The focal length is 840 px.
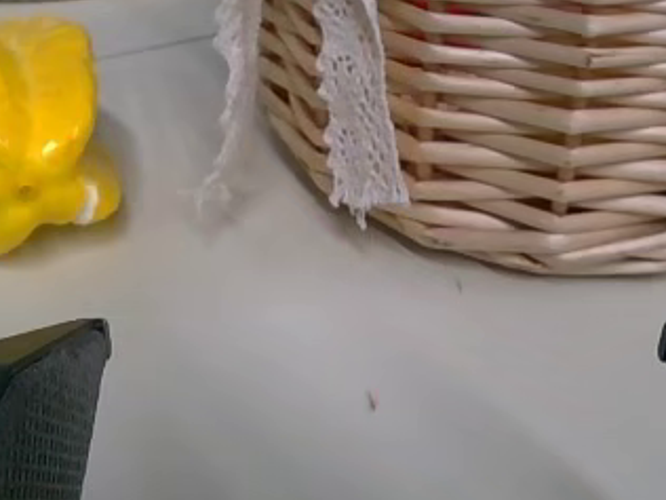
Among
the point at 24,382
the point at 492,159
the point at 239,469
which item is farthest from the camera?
the point at 492,159

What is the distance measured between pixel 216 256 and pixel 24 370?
14.9cm

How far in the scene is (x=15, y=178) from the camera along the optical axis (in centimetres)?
20.2

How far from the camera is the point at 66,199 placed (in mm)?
212

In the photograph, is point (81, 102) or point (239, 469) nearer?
point (239, 469)

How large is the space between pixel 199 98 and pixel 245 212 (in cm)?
7.1

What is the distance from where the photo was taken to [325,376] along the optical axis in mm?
189

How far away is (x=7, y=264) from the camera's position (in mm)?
222

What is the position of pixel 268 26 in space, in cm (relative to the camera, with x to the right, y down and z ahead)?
(-1.8, -6.2, 23.3)

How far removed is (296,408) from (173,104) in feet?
0.479

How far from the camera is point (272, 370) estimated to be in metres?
0.191

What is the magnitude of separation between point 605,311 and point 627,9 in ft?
0.240

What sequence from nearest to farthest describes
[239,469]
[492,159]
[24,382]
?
[24,382], [239,469], [492,159]

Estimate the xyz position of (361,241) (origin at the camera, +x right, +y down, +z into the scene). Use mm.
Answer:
(8, -2, 229)

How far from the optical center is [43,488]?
0.260ft

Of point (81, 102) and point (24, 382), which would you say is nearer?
point (24, 382)

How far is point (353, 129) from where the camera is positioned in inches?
7.95

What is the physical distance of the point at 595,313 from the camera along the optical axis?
0.207m

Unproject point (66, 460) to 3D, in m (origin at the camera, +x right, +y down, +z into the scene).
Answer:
(-0.028, 0.022, 0.087)

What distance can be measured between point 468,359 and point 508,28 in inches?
2.92

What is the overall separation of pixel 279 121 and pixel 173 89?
6.7 centimetres

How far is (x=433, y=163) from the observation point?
20.5 centimetres
